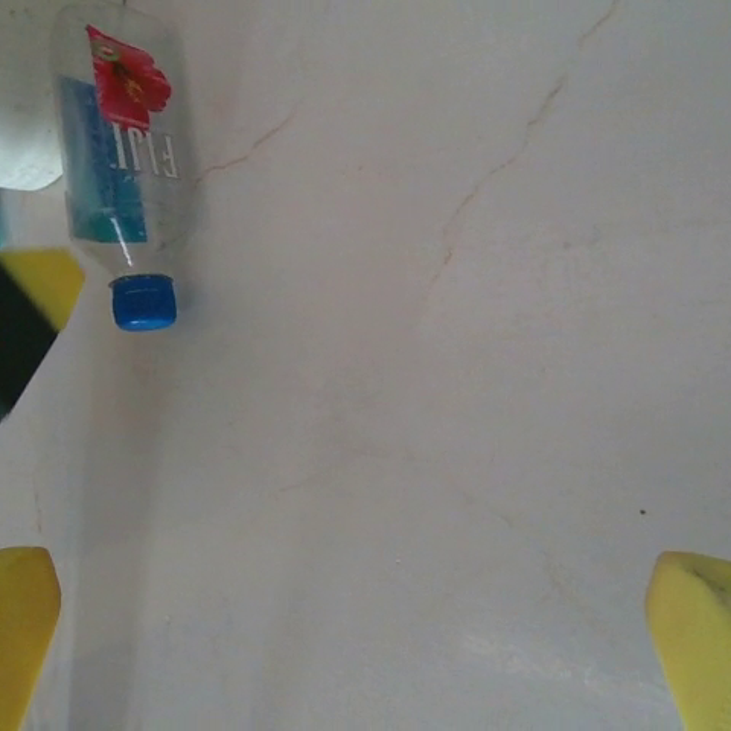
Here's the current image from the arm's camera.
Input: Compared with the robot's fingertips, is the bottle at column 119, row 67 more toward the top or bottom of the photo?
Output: Top
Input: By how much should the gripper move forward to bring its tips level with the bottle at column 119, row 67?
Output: 26.2 centimeters
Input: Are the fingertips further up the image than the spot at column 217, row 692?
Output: Yes
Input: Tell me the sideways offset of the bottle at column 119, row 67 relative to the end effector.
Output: Left by 11.6 centimeters
